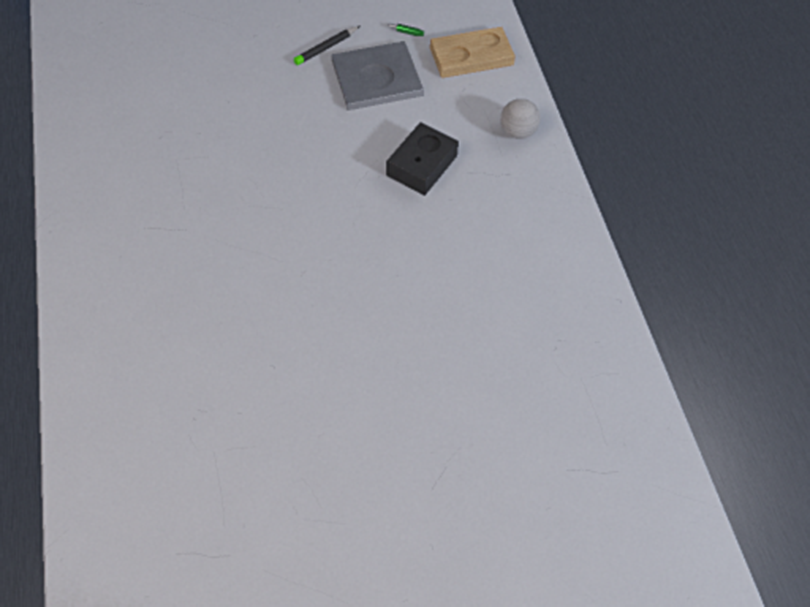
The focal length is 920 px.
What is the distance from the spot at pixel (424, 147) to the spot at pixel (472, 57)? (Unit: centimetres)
15.0cm.
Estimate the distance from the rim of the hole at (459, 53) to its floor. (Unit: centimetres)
0.5cm.
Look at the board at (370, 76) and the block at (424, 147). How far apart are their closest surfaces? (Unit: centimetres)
5.7cm.
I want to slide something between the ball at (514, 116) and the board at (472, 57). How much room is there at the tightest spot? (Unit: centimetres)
7.6cm.
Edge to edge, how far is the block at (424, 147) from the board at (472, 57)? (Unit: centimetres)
9.2cm.
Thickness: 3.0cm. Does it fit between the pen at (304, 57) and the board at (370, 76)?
No.
